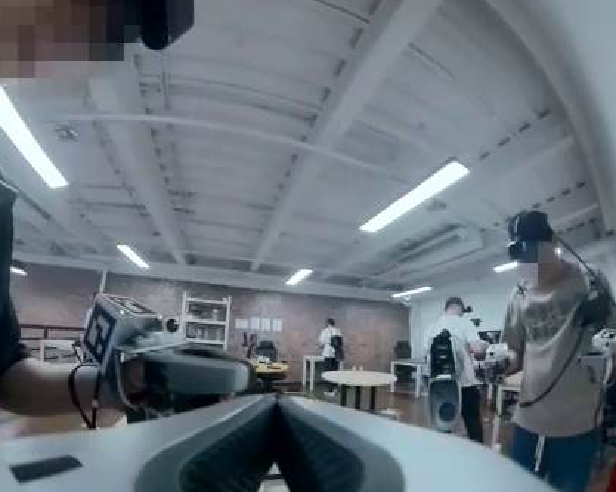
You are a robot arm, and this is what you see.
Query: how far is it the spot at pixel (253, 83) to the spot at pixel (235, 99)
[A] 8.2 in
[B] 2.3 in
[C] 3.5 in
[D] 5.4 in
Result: A
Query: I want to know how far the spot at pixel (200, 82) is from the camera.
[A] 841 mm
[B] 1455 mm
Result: B
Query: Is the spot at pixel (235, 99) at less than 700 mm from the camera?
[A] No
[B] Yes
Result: A
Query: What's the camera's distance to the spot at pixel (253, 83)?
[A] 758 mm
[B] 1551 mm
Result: B
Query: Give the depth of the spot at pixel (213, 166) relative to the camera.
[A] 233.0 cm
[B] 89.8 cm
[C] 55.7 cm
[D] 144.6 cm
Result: A
